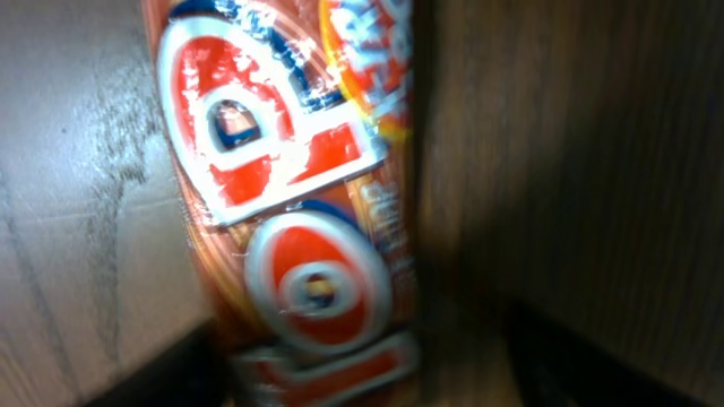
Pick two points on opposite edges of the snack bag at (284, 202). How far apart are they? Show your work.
True span ~ 3.8 cm
Edges: (185, 205), (400, 200)
Span in pixels = sqrt((400 - 185)**2 + (205 - 200)**2) = 215 px
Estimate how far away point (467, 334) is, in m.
0.098
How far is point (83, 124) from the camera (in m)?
0.077
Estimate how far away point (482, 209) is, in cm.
8.5
